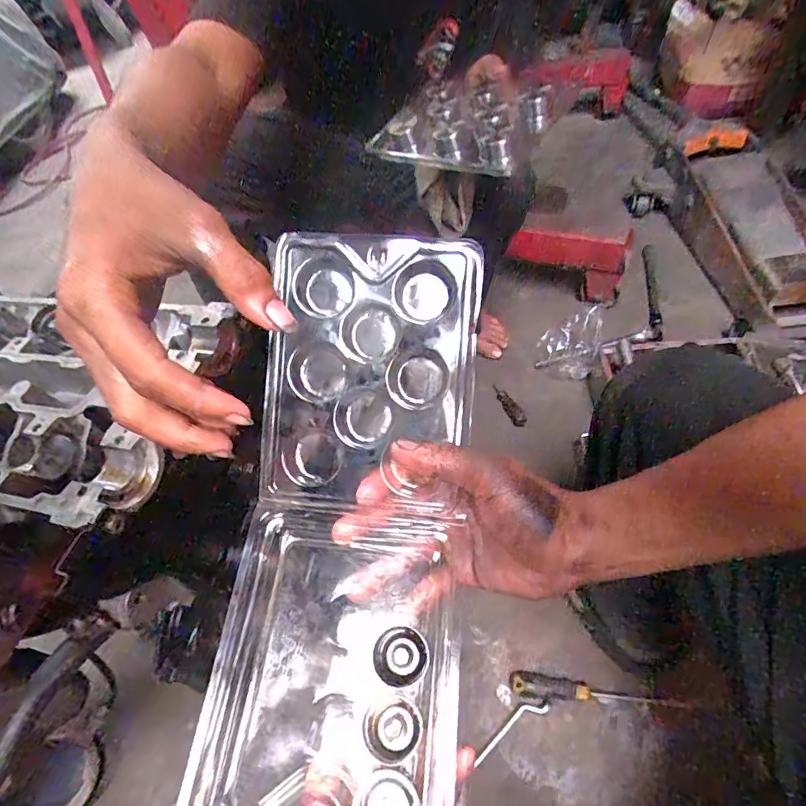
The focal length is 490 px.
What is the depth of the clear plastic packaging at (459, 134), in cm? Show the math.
Edge pixels: (389, 120), (545, 131)
True span ≈ 15.5 cm
Span in pixels = √((545 − 389)² + (131 − 120)²) = 156 px
Depth = focal length × true span ÷ span in pixels = 490 × 15.5 ÷ 156 = 48.7 cm
